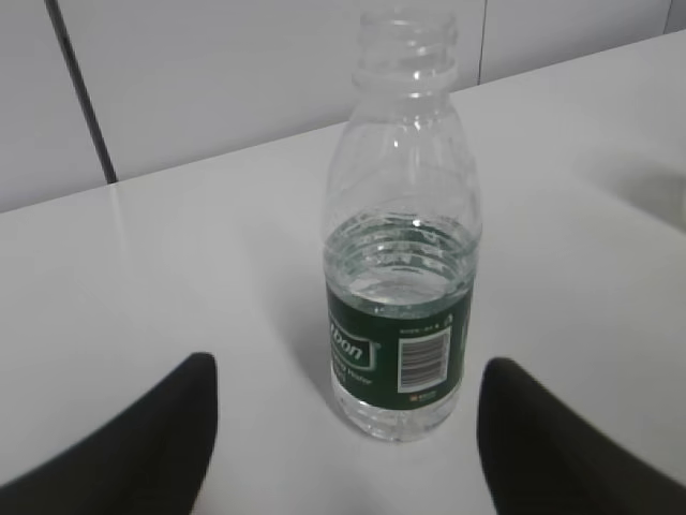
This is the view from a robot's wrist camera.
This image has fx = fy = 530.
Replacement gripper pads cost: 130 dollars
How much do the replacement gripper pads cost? The replacement gripper pads cost 130 dollars.
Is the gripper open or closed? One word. Open
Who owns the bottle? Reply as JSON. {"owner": null, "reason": "can't tell from the photo"}
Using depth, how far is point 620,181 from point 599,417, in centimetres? 23.1 cm
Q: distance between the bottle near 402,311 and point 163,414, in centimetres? 10.9 cm
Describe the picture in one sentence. A clear plastic bottle with a dark green label, partly filled with clear liquid and missing its cap, stands on a white surface in front of two dark gripper fingers.
